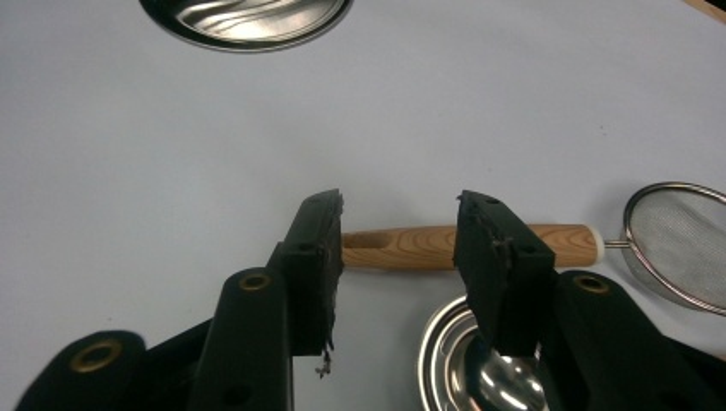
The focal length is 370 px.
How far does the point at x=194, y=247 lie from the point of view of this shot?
173 mm
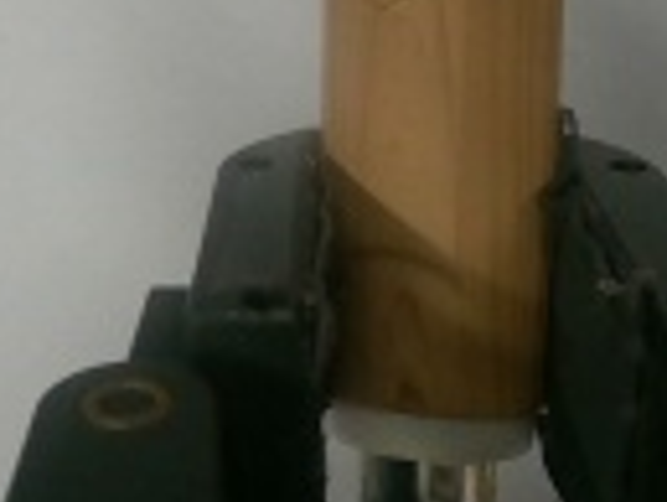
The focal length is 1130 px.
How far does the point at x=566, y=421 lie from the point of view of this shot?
91 mm
